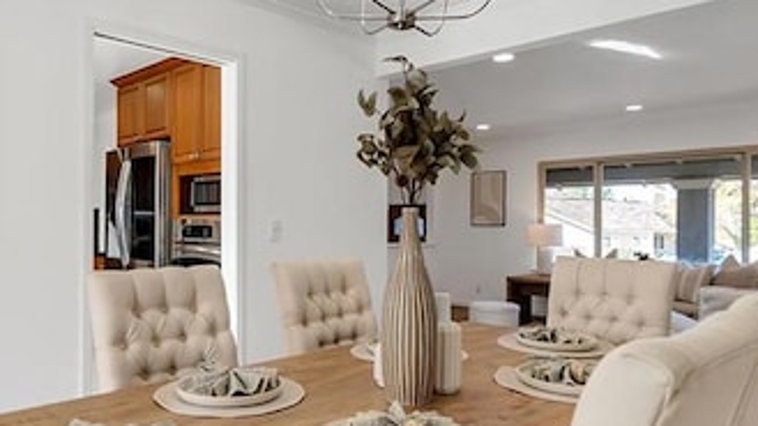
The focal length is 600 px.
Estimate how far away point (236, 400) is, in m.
1.43
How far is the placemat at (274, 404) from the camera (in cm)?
146.0
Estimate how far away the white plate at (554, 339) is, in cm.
196.1
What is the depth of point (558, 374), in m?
1.59
